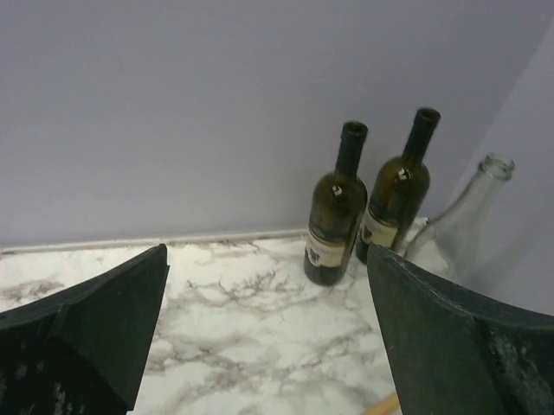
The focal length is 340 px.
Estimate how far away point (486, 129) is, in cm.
54.6
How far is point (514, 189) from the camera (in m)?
0.51
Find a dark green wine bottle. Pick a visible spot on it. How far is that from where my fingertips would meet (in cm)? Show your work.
Where the fingertips would meet: at (266, 254), depth ≈ 14.9 cm
Dark green wine bottle: at (339, 199), depth ≈ 44.0 cm
Forward = object depth - fingertip depth = 44.0 - 14.9 = 29.1 cm
Right of the fingertips ≈ 8.4 cm
Down from the fingertips ≈ -3.3 cm
Distance = sqrt(forward^2 + right^2 + down^2) = sqrt(29.1^2 + 8.4^2 + (-3.3)^2) = 30.5 cm
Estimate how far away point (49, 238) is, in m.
0.61
